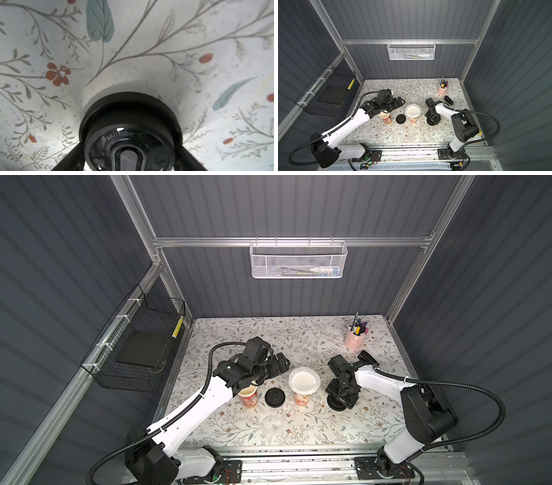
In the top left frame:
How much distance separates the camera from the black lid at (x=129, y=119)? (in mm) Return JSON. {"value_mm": 73}
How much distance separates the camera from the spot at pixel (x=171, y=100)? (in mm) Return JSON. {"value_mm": 88}
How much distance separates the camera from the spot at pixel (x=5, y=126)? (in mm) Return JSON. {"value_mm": 99}
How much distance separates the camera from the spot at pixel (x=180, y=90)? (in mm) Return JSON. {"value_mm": 85}
